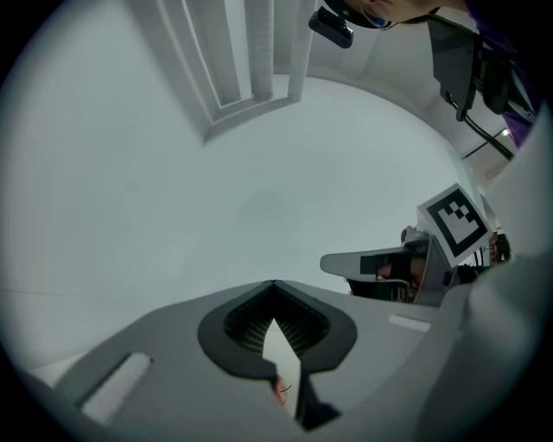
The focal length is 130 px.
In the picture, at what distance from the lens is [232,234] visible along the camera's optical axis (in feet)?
1.581

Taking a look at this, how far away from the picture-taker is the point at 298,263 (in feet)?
1.524

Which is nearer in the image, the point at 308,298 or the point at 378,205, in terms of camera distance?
the point at 308,298

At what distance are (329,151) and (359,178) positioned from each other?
0.189 m

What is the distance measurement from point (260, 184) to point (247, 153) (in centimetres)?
18.2

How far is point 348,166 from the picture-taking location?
54.2cm

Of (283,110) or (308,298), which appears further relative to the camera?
(283,110)

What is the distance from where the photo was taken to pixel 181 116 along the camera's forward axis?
1.222 feet

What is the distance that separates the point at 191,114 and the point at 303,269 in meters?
0.814

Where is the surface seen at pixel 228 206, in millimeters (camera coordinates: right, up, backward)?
(-193, 55, -503)

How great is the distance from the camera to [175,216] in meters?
0.454

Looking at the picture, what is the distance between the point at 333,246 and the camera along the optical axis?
1.567ft

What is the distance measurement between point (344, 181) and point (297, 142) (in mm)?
289

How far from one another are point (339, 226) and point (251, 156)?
48.9cm

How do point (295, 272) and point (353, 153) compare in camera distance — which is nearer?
point (295, 272)

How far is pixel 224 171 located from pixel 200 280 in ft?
1.536

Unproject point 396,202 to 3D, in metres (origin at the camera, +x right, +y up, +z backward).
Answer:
(0.582, 0.089, -0.503)

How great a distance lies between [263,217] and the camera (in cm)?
49.6

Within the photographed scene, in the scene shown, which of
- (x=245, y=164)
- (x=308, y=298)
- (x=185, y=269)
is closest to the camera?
(x=308, y=298)

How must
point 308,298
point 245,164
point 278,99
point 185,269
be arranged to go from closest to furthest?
point 308,298 < point 185,269 < point 245,164 < point 278,99

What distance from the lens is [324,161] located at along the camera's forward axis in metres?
0.549

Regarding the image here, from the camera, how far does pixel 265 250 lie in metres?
0.472

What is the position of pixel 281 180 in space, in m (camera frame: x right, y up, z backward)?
(0.019, 0.166, -0.529)
